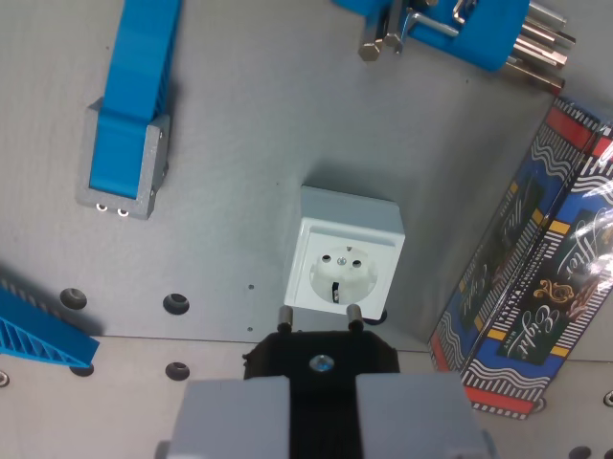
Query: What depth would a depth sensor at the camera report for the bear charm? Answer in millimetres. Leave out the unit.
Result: Bear charm not found.
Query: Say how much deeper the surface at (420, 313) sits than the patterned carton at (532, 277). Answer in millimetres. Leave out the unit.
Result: 80
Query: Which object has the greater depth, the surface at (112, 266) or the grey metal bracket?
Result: surface at (112, 266)
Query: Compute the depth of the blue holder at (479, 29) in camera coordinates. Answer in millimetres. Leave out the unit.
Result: 300
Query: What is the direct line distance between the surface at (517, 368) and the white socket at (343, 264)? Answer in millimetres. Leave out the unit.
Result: 126
